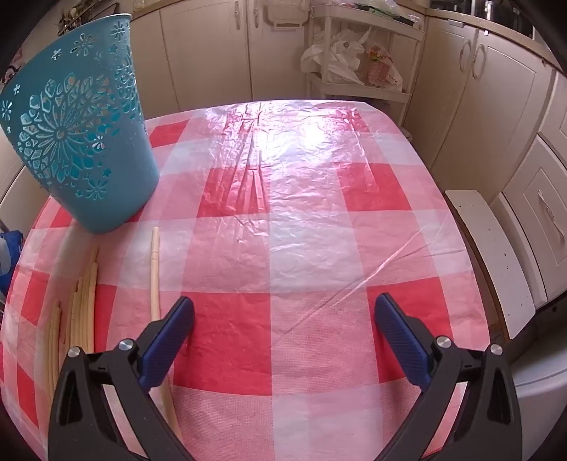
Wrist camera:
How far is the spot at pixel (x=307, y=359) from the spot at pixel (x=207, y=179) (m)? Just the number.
0.154
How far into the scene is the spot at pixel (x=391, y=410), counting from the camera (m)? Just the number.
0.076
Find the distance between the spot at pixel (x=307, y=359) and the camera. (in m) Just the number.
0.097
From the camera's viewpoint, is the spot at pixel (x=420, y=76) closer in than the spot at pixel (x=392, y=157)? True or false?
false
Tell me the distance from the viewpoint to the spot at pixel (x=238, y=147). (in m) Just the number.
0.196
